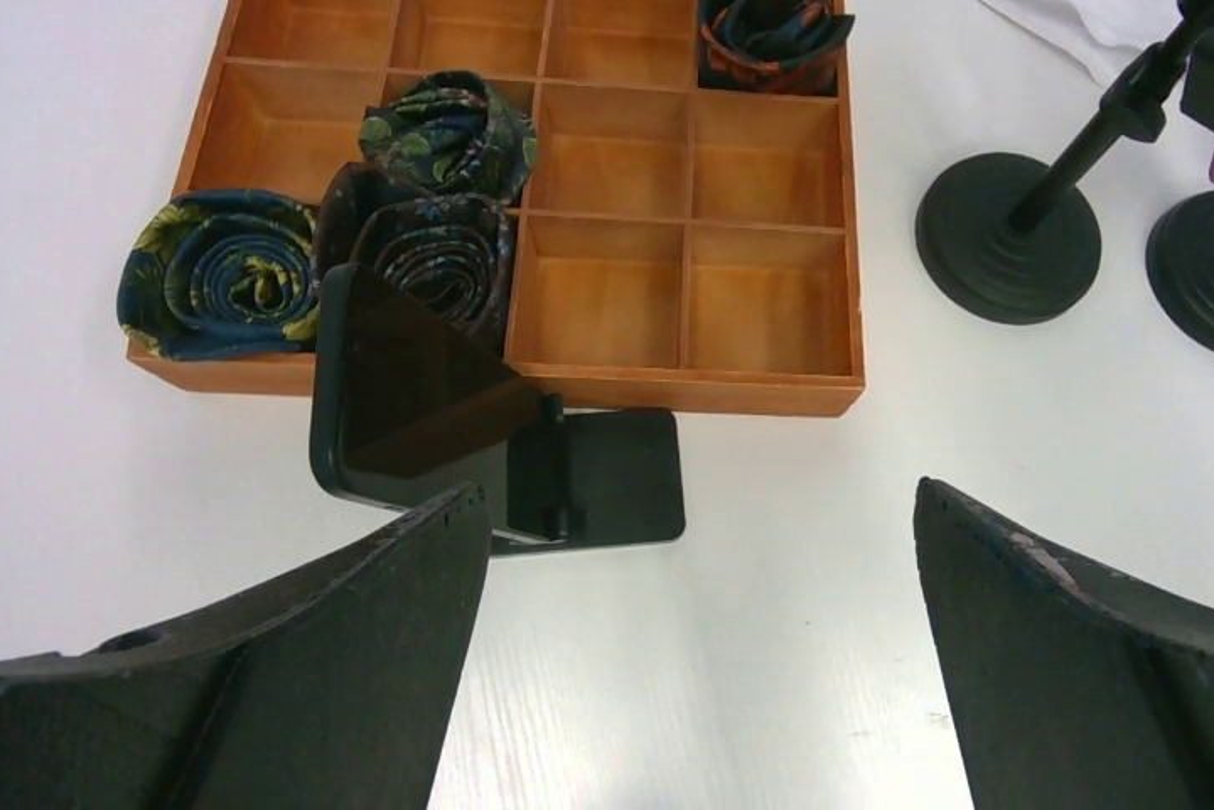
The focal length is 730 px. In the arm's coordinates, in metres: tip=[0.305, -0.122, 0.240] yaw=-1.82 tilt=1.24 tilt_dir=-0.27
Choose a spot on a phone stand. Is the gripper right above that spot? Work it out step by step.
Phone stand: at (1009, 228)
Spot straight below the gripper: (674, 602)
Gap right in the image ≈ 0.193 m
Gap up in the image ≈ 0.211 m
Image right, in the arm's axes = (cos(yaw), sin(yaw)) = (cos(-1.82), sin(-1.82)) = (-0.247, -0.969)
Image up, in the arm's axes = (-sin(yaw), cos(yaw)) = (0.969, -0.247)
Move = gap right × image right + gap up × image up = 0.193 × (-0.247, -0.969) + 0.211 × (0.969, -0.247) = (0.157, -0.239) m
Target = tip + move = (0.305, -0.122) + (0.157, -0.239) = (0.462, -0.361) m
Length of the move = √(0.157² + (-0.239)²) = 0.286 m
Lined up (within 0.02 m)? 0.286 ≥ 0.02, so no
